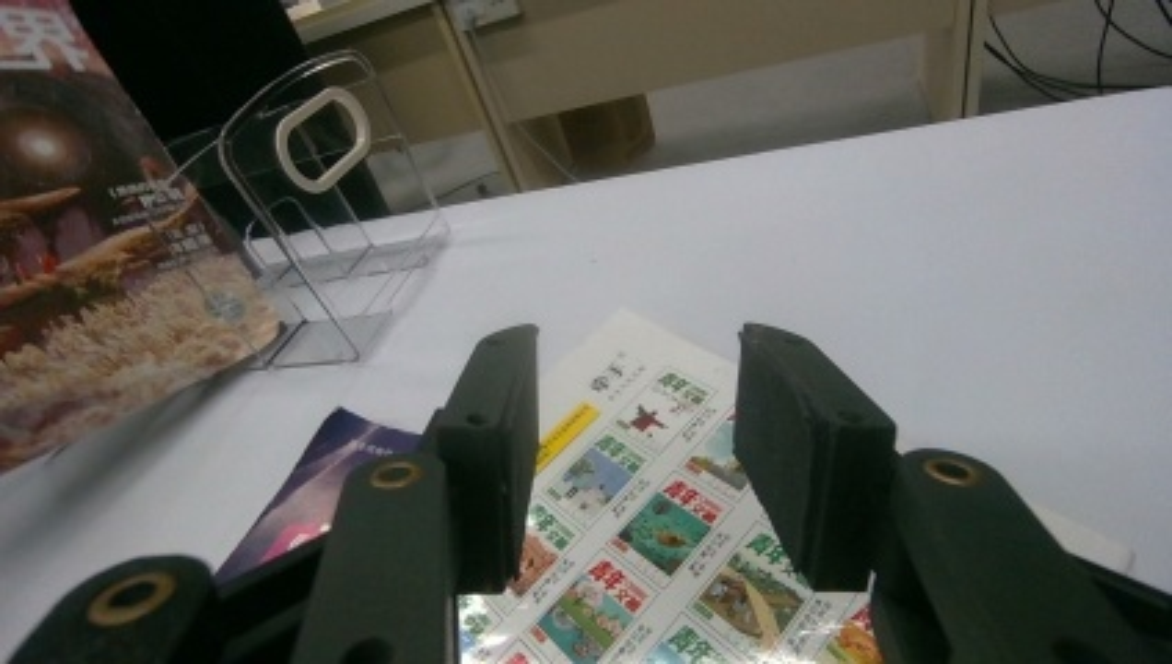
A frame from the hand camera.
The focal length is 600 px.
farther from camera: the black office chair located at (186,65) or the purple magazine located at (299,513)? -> the black office chair
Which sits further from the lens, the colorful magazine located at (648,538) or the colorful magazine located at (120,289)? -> the colorful magazine located at (120,289)
